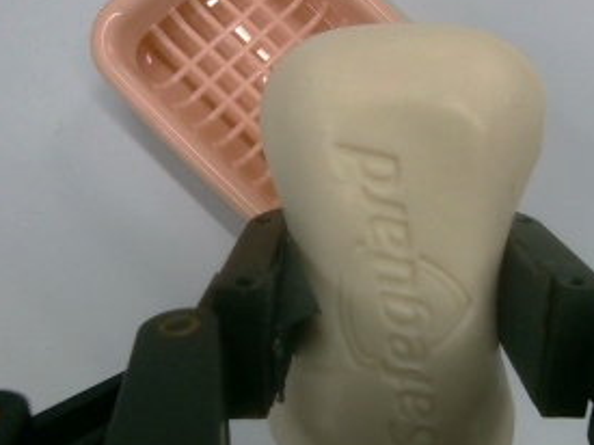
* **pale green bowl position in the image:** Pale green bowl not visible.
* **lens-to-pixel (145, 184) distance:** 7.4 in.
* **pink soap dish in view:** Yes.
* **pixel (160, 100) → pixel (65, 389) length:** 4.4 in.
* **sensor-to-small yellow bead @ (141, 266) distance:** Not found.
